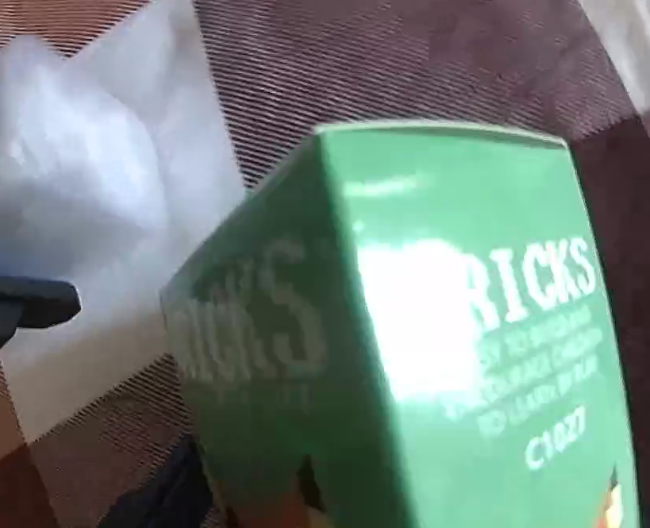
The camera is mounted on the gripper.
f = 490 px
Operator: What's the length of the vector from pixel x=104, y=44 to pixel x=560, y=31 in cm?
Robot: 15.2 cm.
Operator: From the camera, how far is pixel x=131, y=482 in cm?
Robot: 14.1 cm.
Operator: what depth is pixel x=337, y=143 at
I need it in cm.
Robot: 4.9 cm.
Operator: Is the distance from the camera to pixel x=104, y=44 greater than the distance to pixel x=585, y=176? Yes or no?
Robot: Yes.
